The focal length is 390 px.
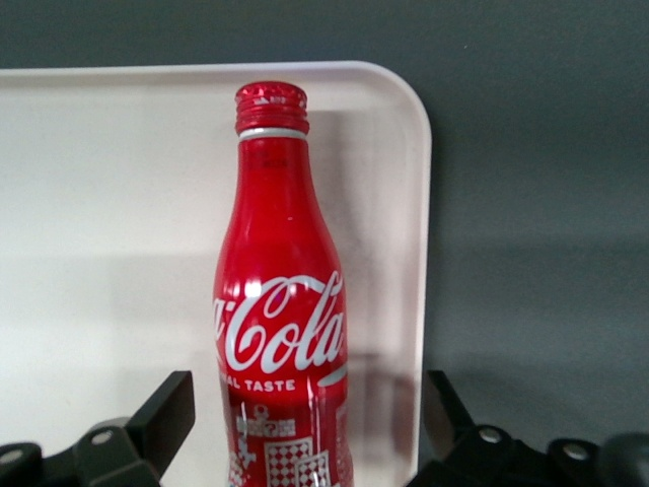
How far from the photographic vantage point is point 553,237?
17.2cm

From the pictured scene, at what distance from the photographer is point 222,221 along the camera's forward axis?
187 millimetres

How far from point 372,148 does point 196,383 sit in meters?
0.142

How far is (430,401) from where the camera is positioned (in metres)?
0.126

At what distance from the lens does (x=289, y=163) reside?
143mm

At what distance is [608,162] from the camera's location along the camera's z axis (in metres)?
0.168

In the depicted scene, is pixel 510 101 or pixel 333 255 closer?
pixel 333 255

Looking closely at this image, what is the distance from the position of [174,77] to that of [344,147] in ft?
0.285

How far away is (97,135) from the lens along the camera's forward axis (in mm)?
191

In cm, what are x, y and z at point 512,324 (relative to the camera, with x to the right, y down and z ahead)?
(8.3, 3.6, 17.6)

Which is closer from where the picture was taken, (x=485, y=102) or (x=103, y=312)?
(x=485, y=102)

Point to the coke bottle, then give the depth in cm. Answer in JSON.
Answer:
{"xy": [279, 304], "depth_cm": 13.3}

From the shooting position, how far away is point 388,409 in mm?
182

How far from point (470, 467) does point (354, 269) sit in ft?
0.350

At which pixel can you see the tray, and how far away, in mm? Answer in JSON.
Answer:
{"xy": [112, 203], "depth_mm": 192}

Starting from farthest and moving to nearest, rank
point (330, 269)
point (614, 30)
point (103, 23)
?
point (103, 23) > point (614, 30) > point (330, 269)

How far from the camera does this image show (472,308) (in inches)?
6.98

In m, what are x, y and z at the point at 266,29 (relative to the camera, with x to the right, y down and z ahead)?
(-0.029, -0.100, 0.181)

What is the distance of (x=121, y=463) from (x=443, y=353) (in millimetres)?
138
